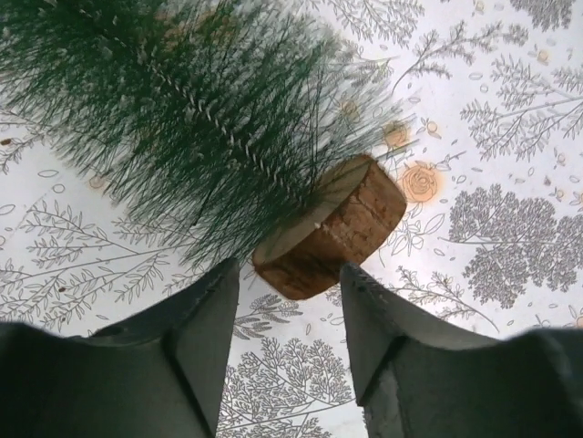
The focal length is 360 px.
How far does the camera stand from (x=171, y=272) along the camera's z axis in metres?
0.22

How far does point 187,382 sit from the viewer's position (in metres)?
0.08

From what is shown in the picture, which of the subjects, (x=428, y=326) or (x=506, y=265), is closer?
(x=428, y=326)

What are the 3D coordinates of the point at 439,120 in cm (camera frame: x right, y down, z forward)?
(10.9, -7.5, 26.2)

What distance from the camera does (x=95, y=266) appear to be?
0.713 ft

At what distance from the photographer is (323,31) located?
0.25 meters

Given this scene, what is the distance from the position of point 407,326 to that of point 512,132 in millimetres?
256

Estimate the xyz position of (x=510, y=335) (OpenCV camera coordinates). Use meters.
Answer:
(0.159, 0.082, 0.256)

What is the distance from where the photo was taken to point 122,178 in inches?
8.79

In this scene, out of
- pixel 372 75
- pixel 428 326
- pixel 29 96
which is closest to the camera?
pixel 428 326

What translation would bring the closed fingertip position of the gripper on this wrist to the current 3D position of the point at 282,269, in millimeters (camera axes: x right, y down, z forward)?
(-3, 2, 14)

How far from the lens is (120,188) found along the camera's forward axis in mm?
223

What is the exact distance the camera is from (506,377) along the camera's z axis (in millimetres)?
40

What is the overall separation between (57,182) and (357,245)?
0.19 meters

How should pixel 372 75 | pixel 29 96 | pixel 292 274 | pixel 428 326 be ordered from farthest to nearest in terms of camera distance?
pixel 372 75 → pixel 29 96 → pixel 292 274 → pixel 428 326

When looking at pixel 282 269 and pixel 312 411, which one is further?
pixel 312 411

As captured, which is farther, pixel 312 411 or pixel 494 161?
pixel 494 161

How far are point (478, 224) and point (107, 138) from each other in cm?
26.3

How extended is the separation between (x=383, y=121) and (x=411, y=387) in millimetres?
223

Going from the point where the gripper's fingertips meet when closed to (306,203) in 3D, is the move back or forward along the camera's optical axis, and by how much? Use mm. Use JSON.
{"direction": "forward", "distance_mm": 36}

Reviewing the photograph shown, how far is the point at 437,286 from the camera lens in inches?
9.86

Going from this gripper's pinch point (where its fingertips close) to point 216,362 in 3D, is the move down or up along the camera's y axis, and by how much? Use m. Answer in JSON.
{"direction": "down", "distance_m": 0.023}

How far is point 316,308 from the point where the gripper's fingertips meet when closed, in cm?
9.6

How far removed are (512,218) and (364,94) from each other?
14.4 centimetres

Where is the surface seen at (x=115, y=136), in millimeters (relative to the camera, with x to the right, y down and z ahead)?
(-114, -55, 226)

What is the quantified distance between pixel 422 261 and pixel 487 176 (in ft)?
0.27

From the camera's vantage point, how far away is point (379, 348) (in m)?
0.08
